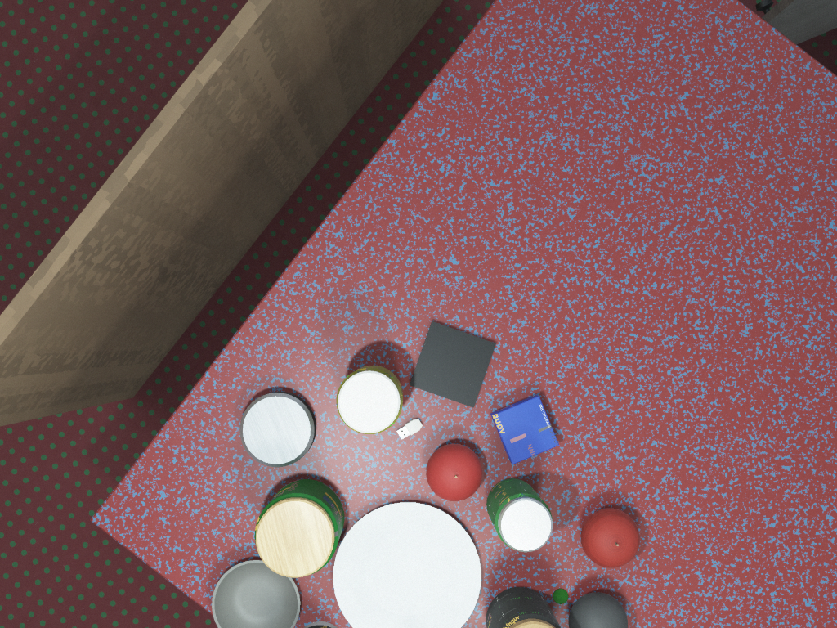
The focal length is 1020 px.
The range from the camera to the box at (525, 429) is 117 cm.
Between the bowl at (255, 598) and the box at (525, 429), the distance is 37 cm.
Judging by eye, the bowl at (255, 598) is 119 cm from the camera.
The nearer to the camera, of the jar at (369, 400) and the spot at (201, 621), is the jar at (369, 400).
Of the spot at (78, 136) and the spot at (275, 576), the one in front from the camera's view is the spot at (275, 576).
The spot at (386, 571) sits 119 cm from the camera.
The distance from the jar at (369, 400) to the spot at (431, 322) is 16 cm.
The spot at (431, 322) is at a depth of 119 cm.
